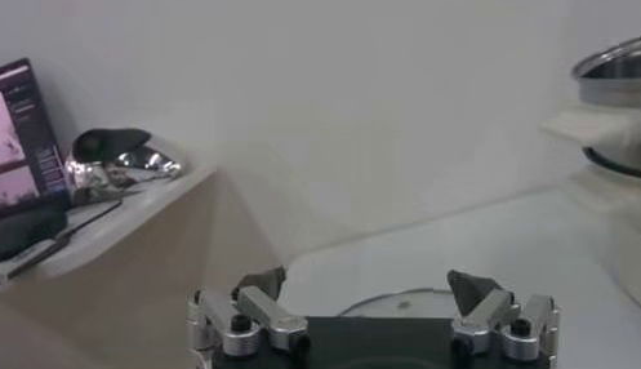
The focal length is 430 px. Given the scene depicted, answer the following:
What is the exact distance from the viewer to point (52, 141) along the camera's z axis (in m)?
0.74

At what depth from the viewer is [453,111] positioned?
0.66 metres

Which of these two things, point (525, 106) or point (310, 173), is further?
point (310, 173)

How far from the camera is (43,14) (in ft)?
2.40

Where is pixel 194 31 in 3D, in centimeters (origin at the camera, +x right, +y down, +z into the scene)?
(-20.2, -24.6, 69.6)

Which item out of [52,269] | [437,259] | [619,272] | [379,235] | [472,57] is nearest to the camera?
[619,272]

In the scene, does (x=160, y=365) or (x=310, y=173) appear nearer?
(x=310, y=173)

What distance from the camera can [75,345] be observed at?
0.92 m

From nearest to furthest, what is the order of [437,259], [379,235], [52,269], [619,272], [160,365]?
[619,272]
[52,269]
[437,259]
[379,235]
[160,365]

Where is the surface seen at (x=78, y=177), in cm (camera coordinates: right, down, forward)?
(-38.5, -1.1, 70.5)

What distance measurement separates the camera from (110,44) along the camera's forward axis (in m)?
0.73

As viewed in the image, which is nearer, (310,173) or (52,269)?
(52,269)

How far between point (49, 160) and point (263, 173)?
0.36 metres

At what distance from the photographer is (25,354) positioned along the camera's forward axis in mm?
949

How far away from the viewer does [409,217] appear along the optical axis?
2.358 ft

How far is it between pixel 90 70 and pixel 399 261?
60.2cm

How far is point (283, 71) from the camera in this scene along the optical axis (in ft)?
2.26

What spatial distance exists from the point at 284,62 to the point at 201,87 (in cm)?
14.7

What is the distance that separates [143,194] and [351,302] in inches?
13.18

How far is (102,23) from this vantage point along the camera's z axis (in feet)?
2.35

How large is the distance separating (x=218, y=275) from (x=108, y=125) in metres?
0.33

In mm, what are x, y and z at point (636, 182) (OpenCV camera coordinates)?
(232, -1, 294)

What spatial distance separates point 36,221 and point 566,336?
1.956 feet
